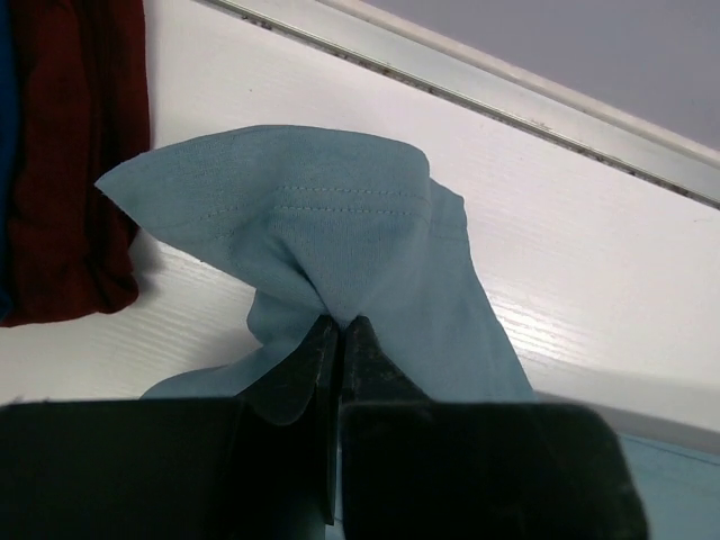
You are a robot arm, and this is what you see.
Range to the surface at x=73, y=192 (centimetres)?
18.9 centimetres
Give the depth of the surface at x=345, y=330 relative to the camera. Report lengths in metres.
0.129 metres
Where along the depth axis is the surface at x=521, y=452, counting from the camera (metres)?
0.031 metres
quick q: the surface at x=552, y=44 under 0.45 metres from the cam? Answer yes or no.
yes
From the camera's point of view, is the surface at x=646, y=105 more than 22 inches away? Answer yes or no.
no
